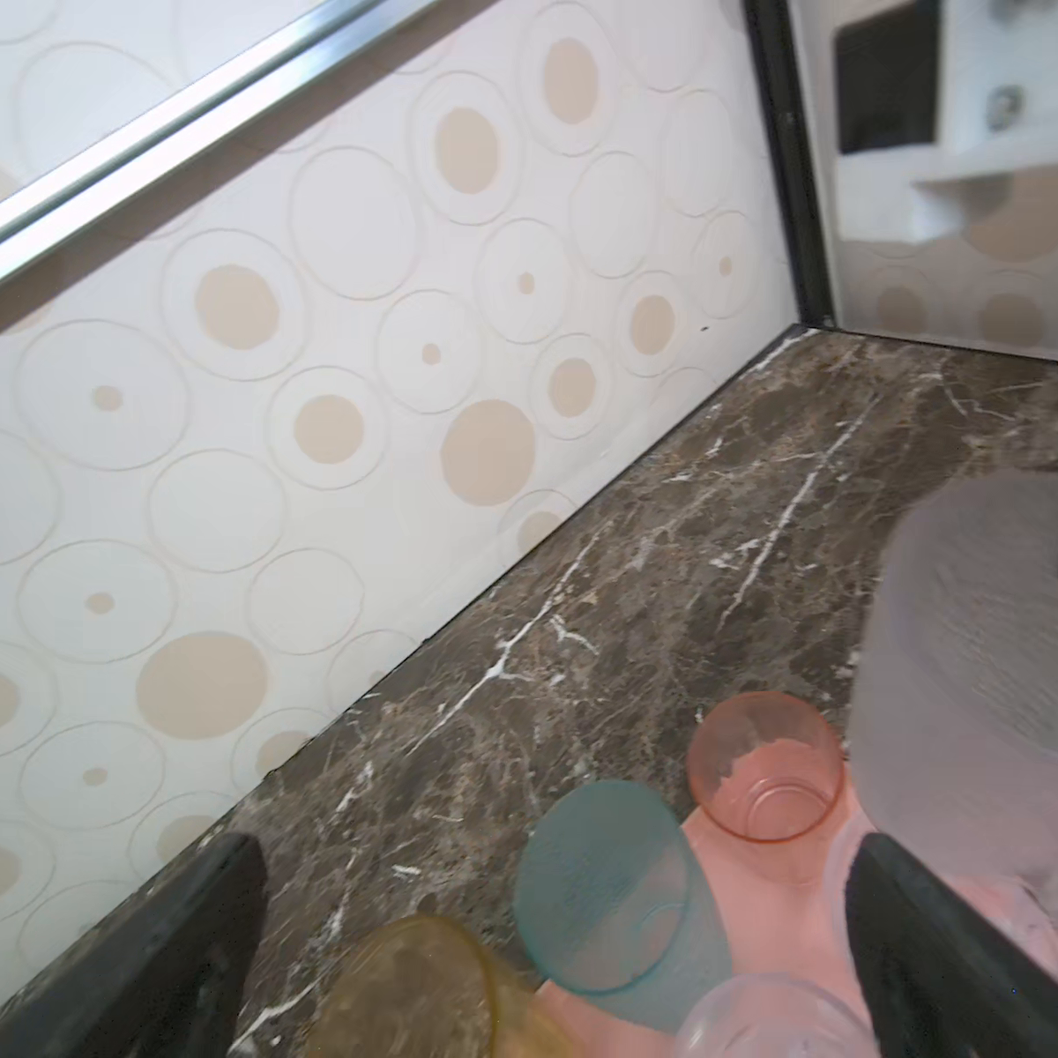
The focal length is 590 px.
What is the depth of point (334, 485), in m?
0.545
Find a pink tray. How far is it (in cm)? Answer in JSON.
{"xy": [777, 920], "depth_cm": 31.1}
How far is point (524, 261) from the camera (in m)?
0.559
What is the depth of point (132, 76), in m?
0.385
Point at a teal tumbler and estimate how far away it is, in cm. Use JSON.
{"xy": [618, 920], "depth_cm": 23.7}
